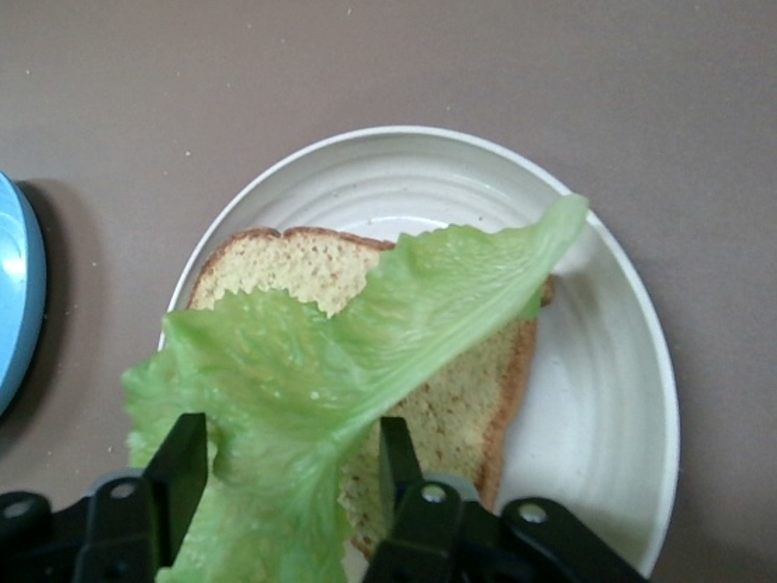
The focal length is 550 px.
Prompt: Tell me whether the leaf at column 340, row 344 is above or below the gripper axis in the wrist view, and how far. (in m)
Response: 0.034 up

Prompt: Distance, please: fingertips to the bread at column 285, row 274. (in m)
Response: 0.076

Prompt: How much do the fingers need to go left or right to get in line with the leaf at column 340, row 344 (m)?
Response: 0.013 to the right

